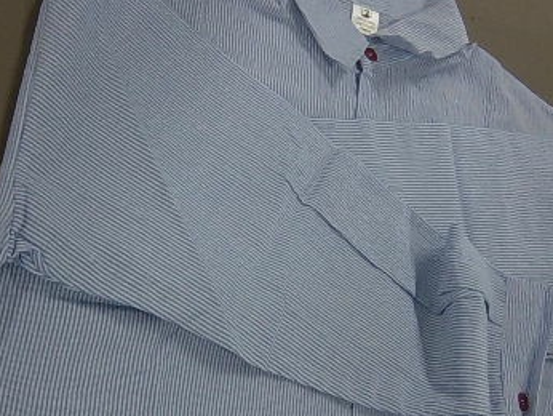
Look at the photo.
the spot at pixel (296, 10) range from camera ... 22.5 in
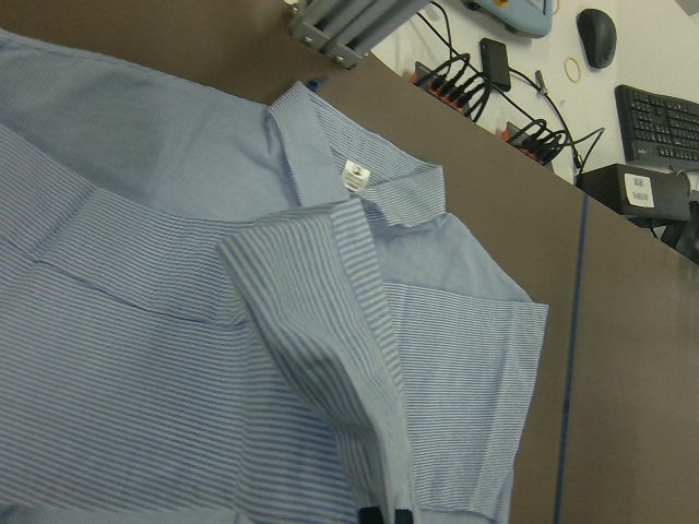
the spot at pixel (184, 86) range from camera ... 14.6 in
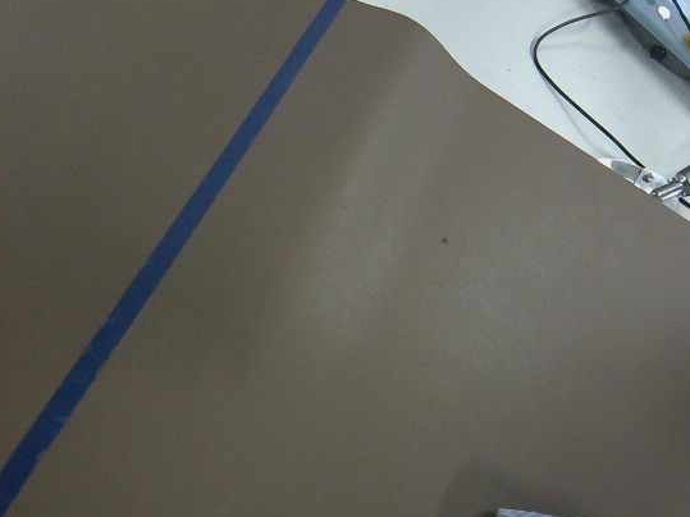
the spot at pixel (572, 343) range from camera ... 13.1 in
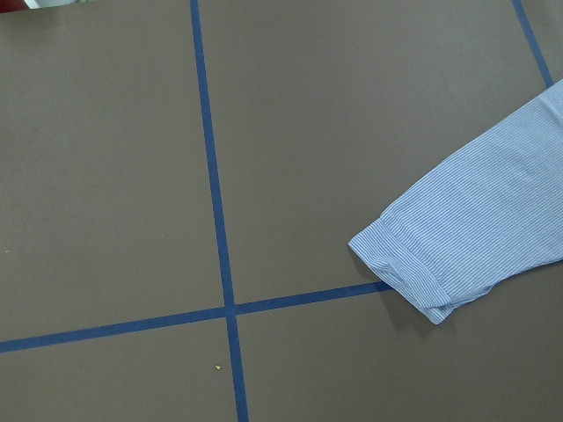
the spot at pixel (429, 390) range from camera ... 15.1 in
